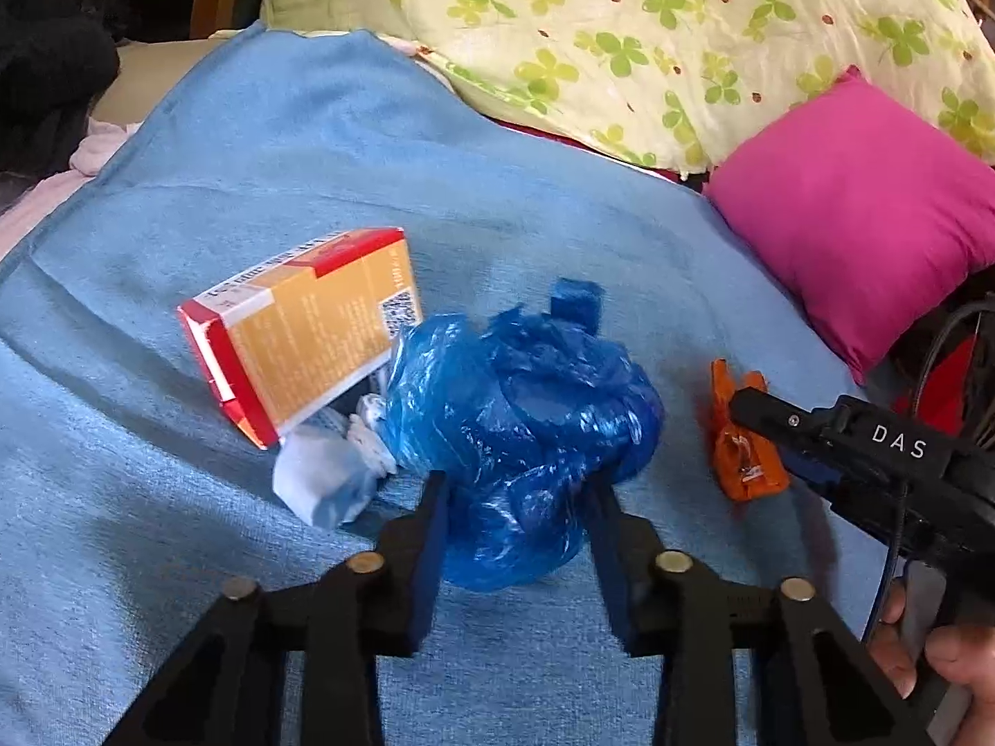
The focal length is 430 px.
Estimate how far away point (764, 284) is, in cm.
37.9
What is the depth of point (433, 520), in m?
0.092
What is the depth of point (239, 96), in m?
0.276
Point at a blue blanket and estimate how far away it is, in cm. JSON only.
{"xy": [168, 522], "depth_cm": 10.2}
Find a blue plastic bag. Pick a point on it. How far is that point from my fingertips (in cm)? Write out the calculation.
Where the fingertips would meet: pixel (513, 484), depth ≈ 13.1 cm
Blue plastic bag: pixel (515, 425), depth ≈ 10.8 cm
Forward = object depth − fingertip depth = 10.8 − 13.1 = -2.3 cm
Right of the fingertips ≈ 0.1 cm
Down from the fingertips ≈ -2.2 cm
Total distance = √(forward² + right² + down²) = √((-2.3)² + 0.1² + (-2.2)²) = 3.2 cm
